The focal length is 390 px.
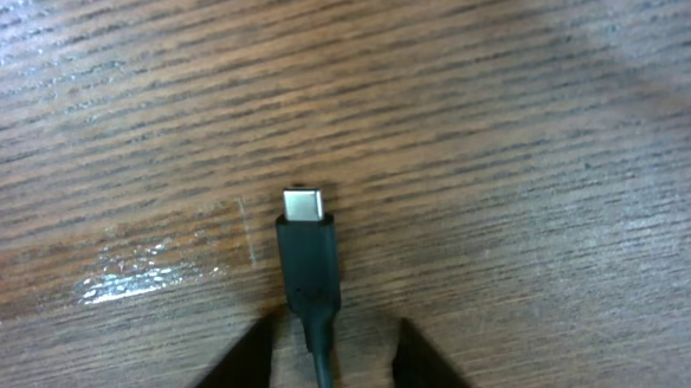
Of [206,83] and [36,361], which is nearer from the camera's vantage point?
[206,83]

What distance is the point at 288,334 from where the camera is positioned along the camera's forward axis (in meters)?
0.10

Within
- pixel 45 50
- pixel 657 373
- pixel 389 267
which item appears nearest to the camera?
pixel 45 50

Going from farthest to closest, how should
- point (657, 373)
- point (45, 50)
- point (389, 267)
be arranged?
point (657, 373), point (389, 267), point (45, 50)

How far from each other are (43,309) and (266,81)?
2.97 inches

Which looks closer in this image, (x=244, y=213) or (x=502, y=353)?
(x=244, y=213)

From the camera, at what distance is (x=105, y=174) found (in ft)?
0.25

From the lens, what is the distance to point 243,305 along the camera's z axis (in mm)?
91

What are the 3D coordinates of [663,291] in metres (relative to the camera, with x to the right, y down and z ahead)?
(0.080, 0.025, 0.098)

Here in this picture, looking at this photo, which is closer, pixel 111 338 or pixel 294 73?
pixel 294 73

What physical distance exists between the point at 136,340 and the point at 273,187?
5.4 centimetres

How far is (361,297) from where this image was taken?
9.2cm

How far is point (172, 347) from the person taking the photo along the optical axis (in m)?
0.09

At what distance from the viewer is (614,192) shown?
0.282 ft

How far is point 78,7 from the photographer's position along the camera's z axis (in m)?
0.06

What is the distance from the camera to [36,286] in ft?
0.28

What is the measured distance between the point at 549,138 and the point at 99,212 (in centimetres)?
9.5

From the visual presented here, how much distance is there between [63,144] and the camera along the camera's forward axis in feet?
0.24

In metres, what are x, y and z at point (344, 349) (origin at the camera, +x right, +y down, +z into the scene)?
(0.000, 0.040, 0.099)

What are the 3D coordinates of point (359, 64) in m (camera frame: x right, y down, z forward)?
(0.003, -0.024, 0.071)

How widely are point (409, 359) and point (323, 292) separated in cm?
2.2
